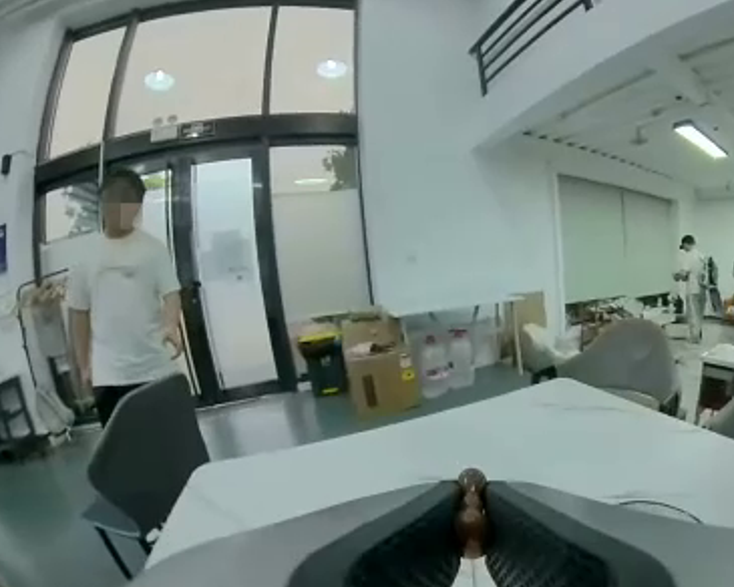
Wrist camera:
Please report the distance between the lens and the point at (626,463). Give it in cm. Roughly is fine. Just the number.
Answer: 23
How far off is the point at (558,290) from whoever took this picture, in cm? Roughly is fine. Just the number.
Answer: 321
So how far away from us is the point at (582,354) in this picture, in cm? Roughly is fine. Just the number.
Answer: 93
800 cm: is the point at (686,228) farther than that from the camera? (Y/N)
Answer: N
